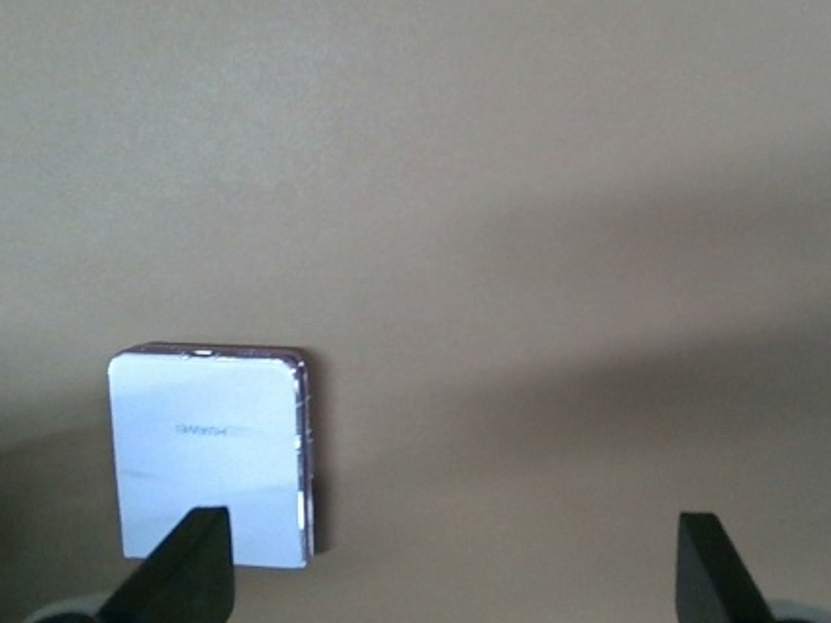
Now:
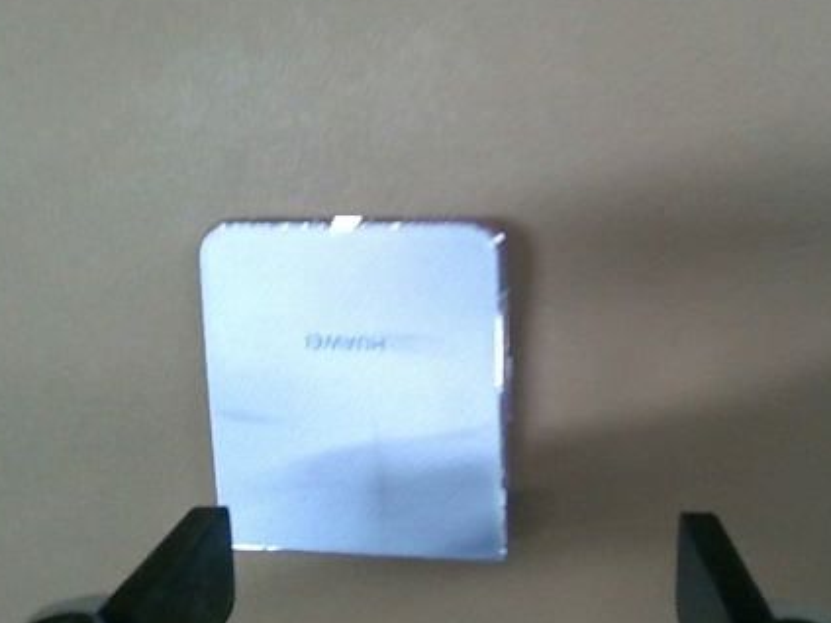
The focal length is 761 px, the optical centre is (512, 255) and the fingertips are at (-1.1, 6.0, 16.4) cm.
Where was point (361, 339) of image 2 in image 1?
[211, 428]
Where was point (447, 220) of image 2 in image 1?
[265, 355]
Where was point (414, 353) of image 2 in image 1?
[244, 438]
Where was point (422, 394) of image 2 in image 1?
[249, 464]
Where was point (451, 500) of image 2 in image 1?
[270, 529]
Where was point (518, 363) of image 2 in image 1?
[316, 439]
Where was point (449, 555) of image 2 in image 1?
[270, 565]
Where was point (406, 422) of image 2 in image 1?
[240, 481]
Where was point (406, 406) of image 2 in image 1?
[240, 470]
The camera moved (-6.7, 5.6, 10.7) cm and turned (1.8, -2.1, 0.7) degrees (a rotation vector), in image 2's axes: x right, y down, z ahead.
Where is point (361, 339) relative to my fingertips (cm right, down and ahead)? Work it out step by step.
Same point in image 1: (211, 428)
Lens distortion: small
Corrected for the turn = (211, 428) rotated by (-1.8, 2.1, -0.7) degrees = (243, 454)
Parallax in x = 243 - 361 = -118 px
Pixels from centre = 243 - 512 = -269 px
Depth = (focal length * move right - pixels from centre * move ahead) / parallax = (761 * (-6.7) - (-269) * 10.7) / (-118) = (-5098.7 - (-2878.3)) / (-118) = -2220.4 / (-118) = 18.8 cm
Right of the camera = (x - centre x) * depth / focal length = (361 - 512) * 18.8 / 761 = -3.7 cm
Down from the camera = (y - centre y) * depth / focal length = (339 - 255) * 18.8 / 761 = 2.1 cm
From the fingertips = (right, down, depth) - fingertips = (-3.7, 2.1, 18.8) - (-1.1, 6.0, 16.4) = (-2.6, -3.9, 2.4) cm
Between the fingers? no
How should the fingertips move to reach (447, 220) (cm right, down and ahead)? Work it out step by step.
Same point in image 1: (265, 355)
Lens distortion: small
Corrected for the turn = (265, 355) rotated by (-1.8, 2.1, -0.7) degrees = (296, 381)
Parallax in y = 381 - 220 = 161 px
Pixels from centre = 381 - 255 = 126 px
Depth = (focal length * move down - pixels from centre * move ahead) / parallax = (761 * 5.6 - 126 * 10.7) / 161 = (4261.6 - 1348.2) / 161 = 2913.4 / 161 = 18.1 cm
Right of the camera = (x - centre x) * depth / focal length = (447 - 512) * 18.1 / 761 = -1.5 cm
Down from the camera = (y - centre y) * depth / focal length = (220 - 255) * 18.1 / 761 = -0.8 cm
From the fingertips = (right, down, depth) - fingertips = (-1.5, -0.8, 18.1) - (-1.1, 6.0, 16.4) = (-0.4, -6.8, 1.7) cm
Between the fingers? no
